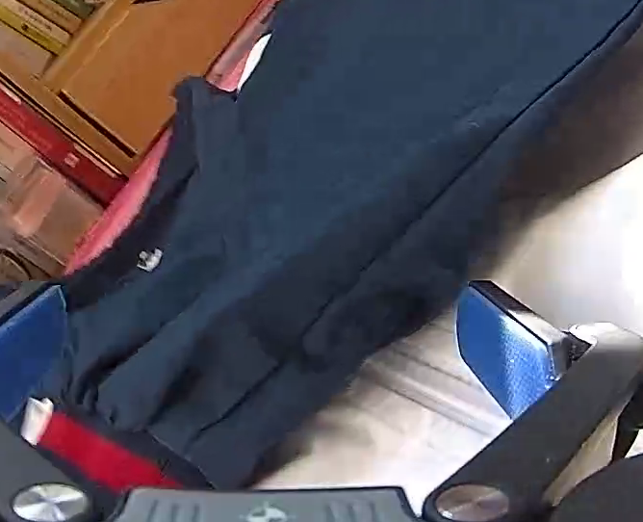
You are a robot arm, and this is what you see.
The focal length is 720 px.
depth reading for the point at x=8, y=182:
45 centimeters.
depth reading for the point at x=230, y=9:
46 centimeters.
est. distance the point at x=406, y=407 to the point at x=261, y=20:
35 centimeters.
